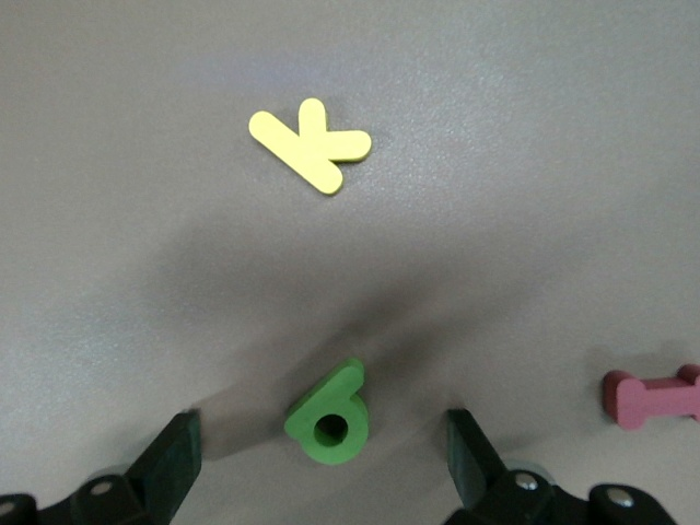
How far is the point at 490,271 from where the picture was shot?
0.442ft

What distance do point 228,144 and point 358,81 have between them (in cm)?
4.5

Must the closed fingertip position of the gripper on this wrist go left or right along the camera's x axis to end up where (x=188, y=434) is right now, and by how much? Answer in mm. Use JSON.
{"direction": "left", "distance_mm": 43}

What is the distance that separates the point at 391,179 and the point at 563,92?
0.059 m

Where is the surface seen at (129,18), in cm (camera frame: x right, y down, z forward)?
(-7.0, -7.7, 13.1)

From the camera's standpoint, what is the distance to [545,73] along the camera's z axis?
0.128m

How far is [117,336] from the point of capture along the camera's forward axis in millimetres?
142

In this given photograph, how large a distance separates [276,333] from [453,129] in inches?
3.39

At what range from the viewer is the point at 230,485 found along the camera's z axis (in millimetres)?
146

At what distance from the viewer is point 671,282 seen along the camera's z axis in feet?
0.436

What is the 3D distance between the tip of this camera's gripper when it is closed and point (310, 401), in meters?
0.033

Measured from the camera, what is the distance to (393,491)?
14.4cm

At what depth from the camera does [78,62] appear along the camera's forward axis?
13.3 cm

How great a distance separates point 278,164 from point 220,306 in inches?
1.97

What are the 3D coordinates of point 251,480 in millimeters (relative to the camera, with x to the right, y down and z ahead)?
(-35, 75, 146)

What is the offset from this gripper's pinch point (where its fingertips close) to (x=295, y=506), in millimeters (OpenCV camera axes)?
(-9, 25, -17)

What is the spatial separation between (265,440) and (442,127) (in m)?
0.118

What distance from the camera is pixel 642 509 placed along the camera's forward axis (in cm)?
9.2

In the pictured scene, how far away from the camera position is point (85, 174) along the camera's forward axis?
13.7cm

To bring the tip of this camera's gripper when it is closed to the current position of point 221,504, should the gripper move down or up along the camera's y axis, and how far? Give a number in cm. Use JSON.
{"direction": "down", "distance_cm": 2.5}

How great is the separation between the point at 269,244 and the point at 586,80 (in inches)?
4.34

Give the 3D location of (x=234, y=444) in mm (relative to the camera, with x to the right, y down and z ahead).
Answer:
(-40, 62, 145)
